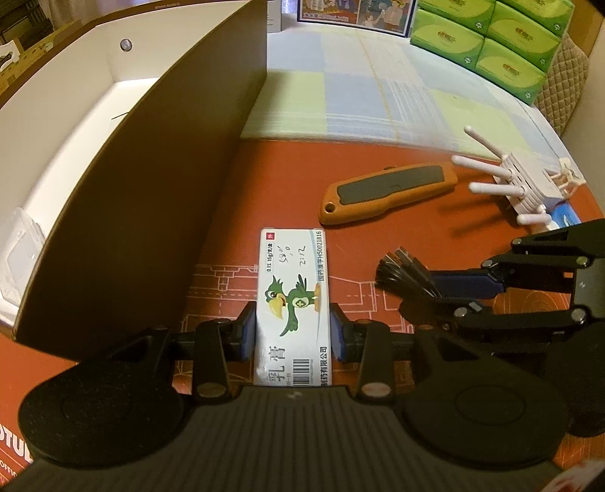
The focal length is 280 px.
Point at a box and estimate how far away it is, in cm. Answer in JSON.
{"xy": [293, 352], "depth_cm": 12.0}
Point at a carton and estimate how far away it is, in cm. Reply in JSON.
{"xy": [438, 35], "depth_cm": 36.2}
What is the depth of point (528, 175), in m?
0.181
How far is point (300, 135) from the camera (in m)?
0.256
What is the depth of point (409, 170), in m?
0.217
